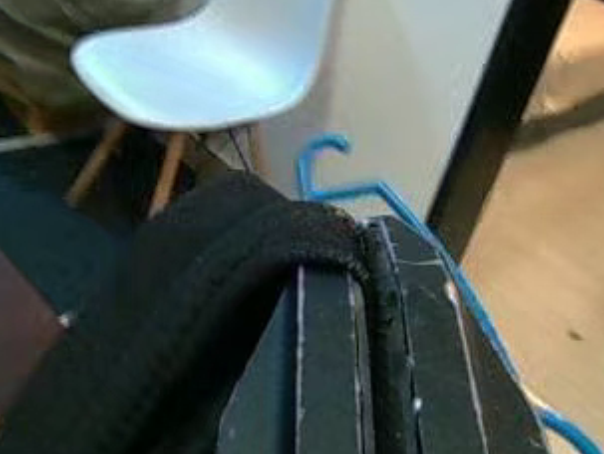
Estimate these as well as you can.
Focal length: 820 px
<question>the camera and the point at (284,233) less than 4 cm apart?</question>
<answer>No.</answer>
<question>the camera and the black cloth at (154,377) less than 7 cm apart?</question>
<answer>No.</answer>
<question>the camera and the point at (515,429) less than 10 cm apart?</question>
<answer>Yes.</answer>
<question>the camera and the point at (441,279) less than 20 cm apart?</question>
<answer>Yes.</answer>
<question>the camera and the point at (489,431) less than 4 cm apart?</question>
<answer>No.</answer>
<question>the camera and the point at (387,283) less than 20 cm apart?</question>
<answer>Yes.</answer>
